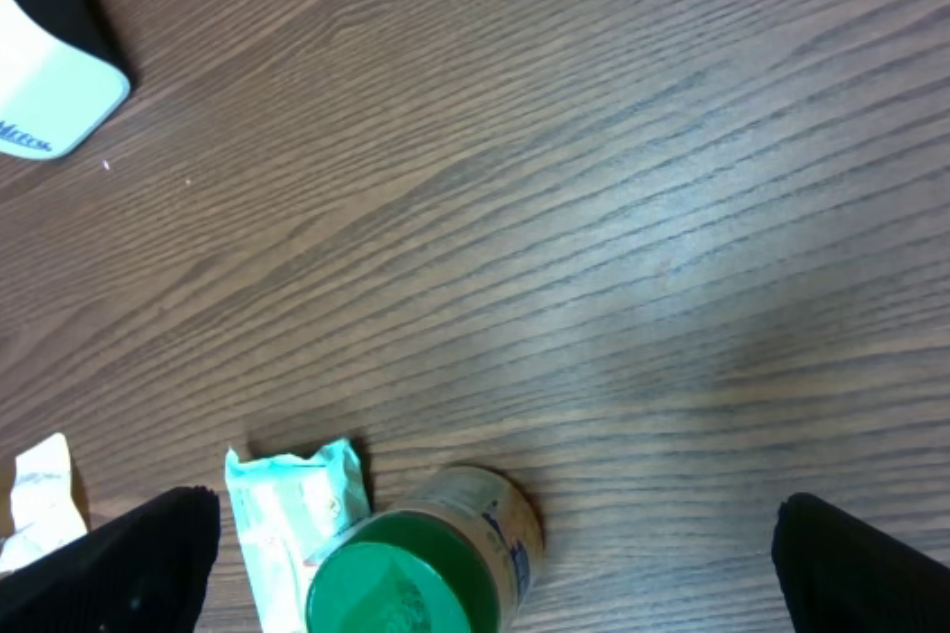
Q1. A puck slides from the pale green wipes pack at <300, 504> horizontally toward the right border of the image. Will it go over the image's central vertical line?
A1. yes

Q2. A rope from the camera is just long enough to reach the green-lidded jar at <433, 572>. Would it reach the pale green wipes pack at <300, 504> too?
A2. no

